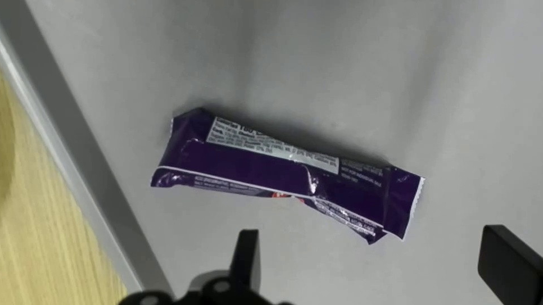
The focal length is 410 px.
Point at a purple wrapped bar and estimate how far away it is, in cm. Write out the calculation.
Location: (284, 169)
Endpoints: (167, 144), (413, 209)
Span in pixels = sqrt((413 - 167)^2 + (209 - 144)^2) = 254 px
Actual span: about 14.2 cm
Depth = focal length * actual span / span in pixels = 410 * 14.2 / 254 = 22.9 cm
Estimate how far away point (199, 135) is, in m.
0.21
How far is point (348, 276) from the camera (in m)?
0.28
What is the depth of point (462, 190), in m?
0.25
